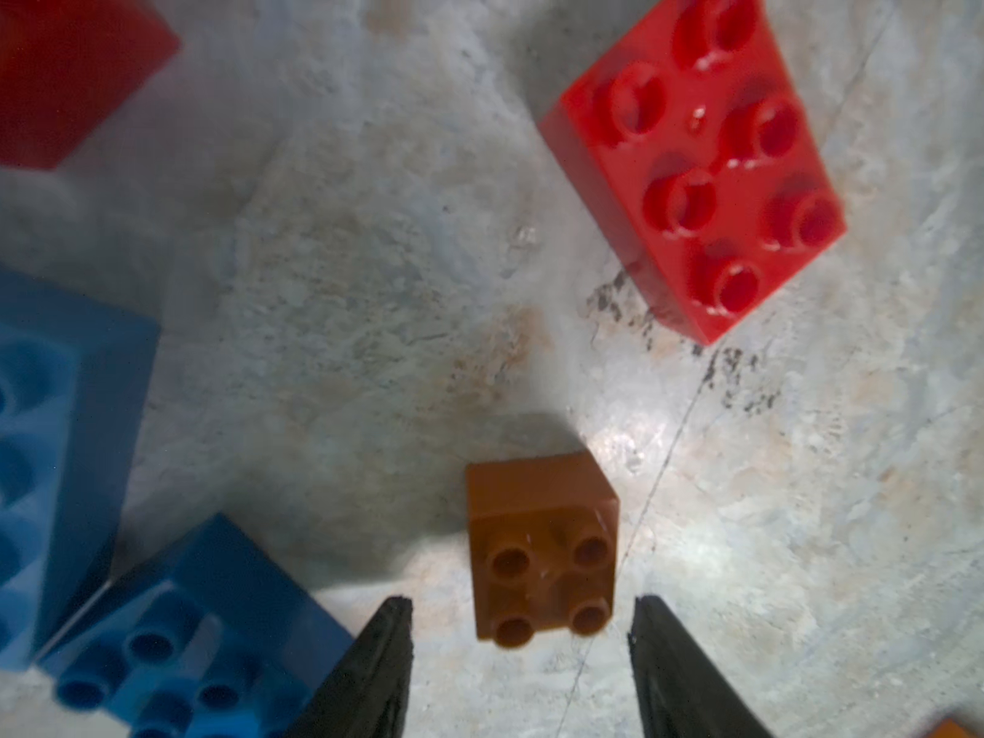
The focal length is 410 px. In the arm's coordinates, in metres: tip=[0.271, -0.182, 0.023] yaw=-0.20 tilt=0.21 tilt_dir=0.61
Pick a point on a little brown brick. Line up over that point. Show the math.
Little brown brick: at (542, 548)
Where the gripper would land: (521, 610)
Error right in the picture ≈ 0.003 m
Error up in the picture ≈ 0.019 m
Picture right, in the arm's axes = (cos(yaw), sin(yaw)) = (cos(-0.20), sin(-0.20)) = (0.980, -0.199)
Picture up, in the arm's axes = (-sin(yaw), cos(yaw)) = (0.199, 0.980)
Move = error right * picture right + error up * picture up = 0.003 * (0.980, -0.199) + 0.019 * (0.199, 0.980) = (0.007, 0.018) m
New position = tip + move = (0.271, -0.182) + (0.007, 0.018) = (0.278, -0.164) m
Distance to move = sqrt(0.007^2 + 0.018^2) = 0.019 m
Already lined up (within 0.02 m)? 0.019 < 0.02, so yes
